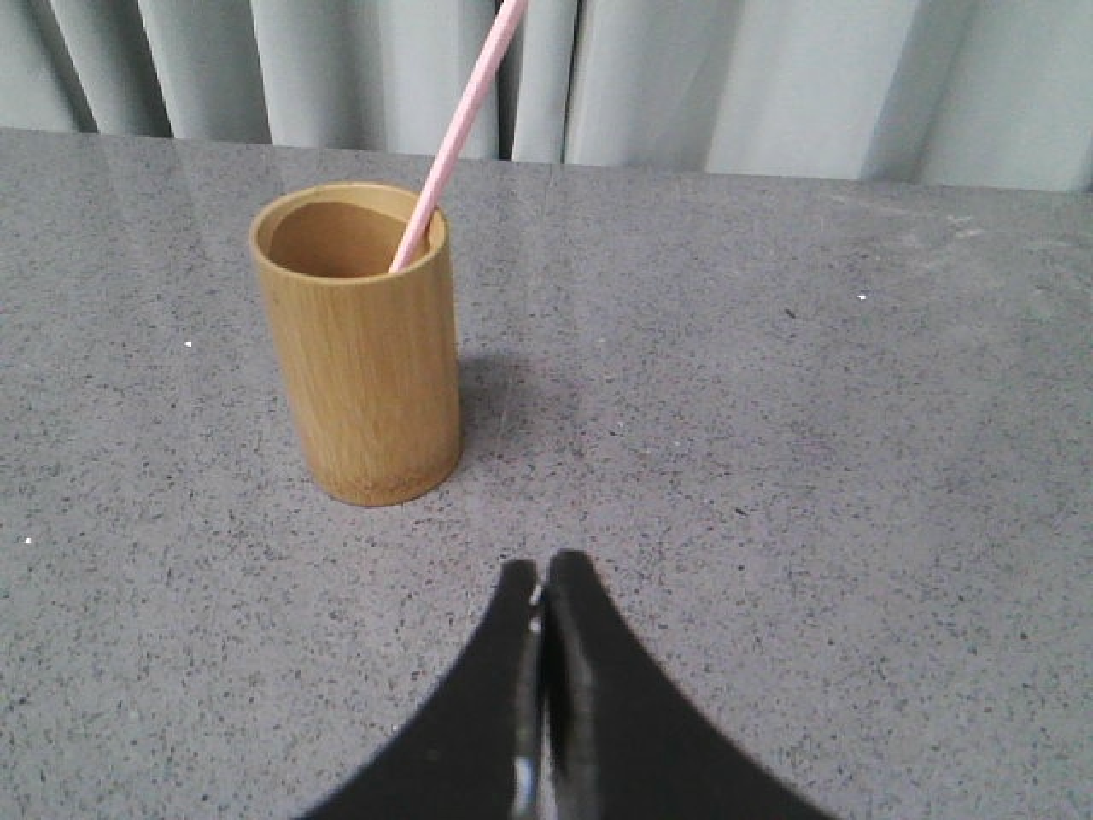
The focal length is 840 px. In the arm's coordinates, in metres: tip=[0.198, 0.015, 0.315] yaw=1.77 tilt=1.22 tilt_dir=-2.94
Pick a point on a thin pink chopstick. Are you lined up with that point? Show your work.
Thin pink chopstick: pixel (460, 130)
Spot straight below the gripper: below the picture
Gap right in the picture ≈ -0.037 m
Gap up in the picture ≈ 0.261 m
Picture right, in the arm's axes = (cos(yaw), sin(yaw)) = (cos(1.77), sin(1.77)) = (-0.198, 0.980)
Picture up, in the arm's axes = (-sin(yaw), cos(yaw)) = (-0.980, -0.198)
Move = gap right × picture right + gap up × picture up = -0.037 × (-0.198, 0.980) + 0.261 × (-0.980, -0.198) = (-0.248, -0.088) m
Target = tip + move = (0.198, 0.015) + (-0.248, -0.088) = (-0.050, -0.073) m
Distance to move = √((-0.248)² + (-0.088)²) = 0.263 m
Lined up (within 0.02 m)? 0.263 ≥ 0.02, so no
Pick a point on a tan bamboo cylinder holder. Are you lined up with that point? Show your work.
Tan bamboo cylinder holder: pixel (357, 351)
Spot straight below the gripper: below the picture
Gap right in the picture ≈ -0.081 m
Gap up in the picture ≈ 0.197 m
Picture right, in the arm's axes = (cos(yaw), sin(yaw)) = (cos(1.77), sin(1.77)) = (-0.198, 0.980)
Picture up, in the arm's axes = (-sin(yaw), cos(yaw)) = (-0.980, -0.198)
Move = gap right × picture right + gap up × picture up = -0.081 × (-0.198, 0.980) + 0.197 × (-0.980, -0.198) = (-0.177, -0.118) m
Target = tip + move = (0.198, 0.015) + (-0.177, -0.118) = (0.021, -0.103) m
Distance to move = √((-0.177)² + (-0.118)²) = 0.213 m
Lined up (within 0.02 m)? 0.213 ≥ 0.02, so no
